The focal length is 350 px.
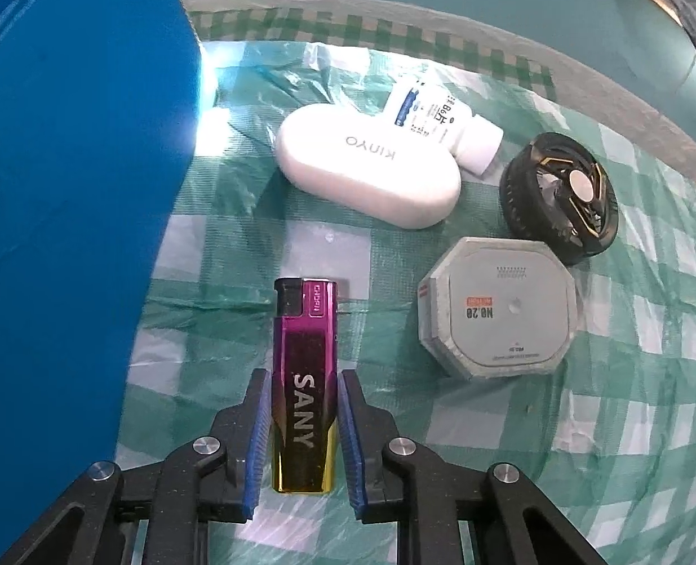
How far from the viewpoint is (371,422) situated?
89mm

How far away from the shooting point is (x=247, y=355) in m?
0.129

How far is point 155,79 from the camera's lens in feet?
0.312

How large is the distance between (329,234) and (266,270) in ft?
0.097

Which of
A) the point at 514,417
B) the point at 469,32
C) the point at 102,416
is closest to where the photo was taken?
the point at 102,416

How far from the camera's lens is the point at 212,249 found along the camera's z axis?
13.6cm

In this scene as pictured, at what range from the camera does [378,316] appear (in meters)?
0.136

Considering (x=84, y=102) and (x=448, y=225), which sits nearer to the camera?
(x=84, y=102)

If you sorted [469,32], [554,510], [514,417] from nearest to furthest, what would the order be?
[554,510] → [514,417] → [469,32]

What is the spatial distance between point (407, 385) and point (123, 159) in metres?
0.133

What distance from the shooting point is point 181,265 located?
134 millimetres

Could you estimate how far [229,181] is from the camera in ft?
0.467

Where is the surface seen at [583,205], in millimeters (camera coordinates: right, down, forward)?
(102, -33, 122)

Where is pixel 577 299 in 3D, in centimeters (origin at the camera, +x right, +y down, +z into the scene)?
(11.3, 0.7, 14.2)

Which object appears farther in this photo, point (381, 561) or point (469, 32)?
point (469, 32)

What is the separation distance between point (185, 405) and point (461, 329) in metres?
0.111

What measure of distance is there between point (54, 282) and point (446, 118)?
0.150 metres

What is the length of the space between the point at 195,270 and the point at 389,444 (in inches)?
4.06

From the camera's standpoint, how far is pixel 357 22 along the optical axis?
21.87 inches

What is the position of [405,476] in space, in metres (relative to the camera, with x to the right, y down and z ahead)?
(0.014, 0.044, 0.069)

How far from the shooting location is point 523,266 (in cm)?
12.2

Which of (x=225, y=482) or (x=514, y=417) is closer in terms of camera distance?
(x=225, y=482)

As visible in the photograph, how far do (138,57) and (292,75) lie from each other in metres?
0.089
